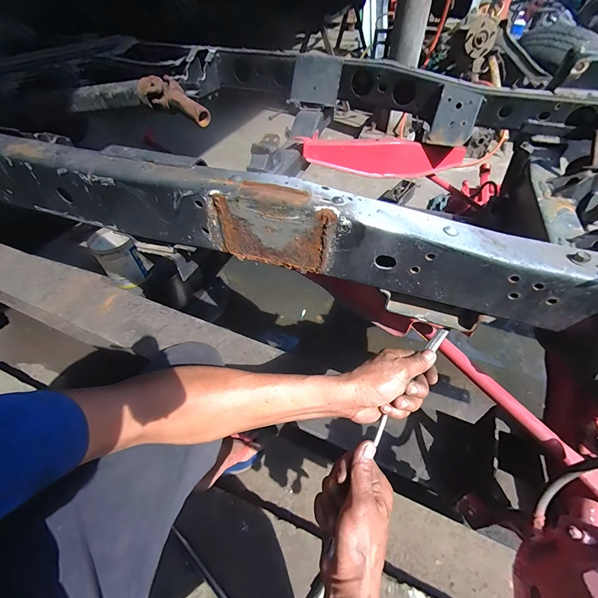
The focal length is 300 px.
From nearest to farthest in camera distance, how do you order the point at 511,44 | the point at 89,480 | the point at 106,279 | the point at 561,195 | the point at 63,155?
the point at 89,480
the point at 63,155
the point at 561,195
the point at 106,279
the point at 511,44

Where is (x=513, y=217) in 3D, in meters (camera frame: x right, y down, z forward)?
(0.516, -0.197, 0.723)

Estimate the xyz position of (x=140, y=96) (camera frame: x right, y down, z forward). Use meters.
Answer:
(-0.360, -0.461, 0.684)

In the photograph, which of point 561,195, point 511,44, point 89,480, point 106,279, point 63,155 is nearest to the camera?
point 89,480

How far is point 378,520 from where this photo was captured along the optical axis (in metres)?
0.292

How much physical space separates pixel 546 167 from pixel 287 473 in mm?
1020

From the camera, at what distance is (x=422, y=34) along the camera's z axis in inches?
58.38

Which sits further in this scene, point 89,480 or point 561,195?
point 561,195

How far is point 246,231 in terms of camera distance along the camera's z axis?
0.388 metres

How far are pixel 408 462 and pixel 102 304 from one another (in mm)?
744

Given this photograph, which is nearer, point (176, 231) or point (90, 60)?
point (176, 231)

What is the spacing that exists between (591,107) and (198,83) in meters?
1.039

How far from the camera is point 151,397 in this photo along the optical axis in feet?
1.009

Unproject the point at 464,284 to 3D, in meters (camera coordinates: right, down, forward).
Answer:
(0.195, -0.017, 0.353)

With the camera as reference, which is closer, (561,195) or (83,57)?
(561,195)

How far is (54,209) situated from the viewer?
0.462 meters

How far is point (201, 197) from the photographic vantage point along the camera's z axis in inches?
14.45

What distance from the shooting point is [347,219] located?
33.8cm

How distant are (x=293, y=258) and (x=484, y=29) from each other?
5.847ft

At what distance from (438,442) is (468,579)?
1.425 feet

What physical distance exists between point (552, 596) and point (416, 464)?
0.268 m

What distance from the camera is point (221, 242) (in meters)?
0.411

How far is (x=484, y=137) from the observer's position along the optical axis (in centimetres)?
165.2
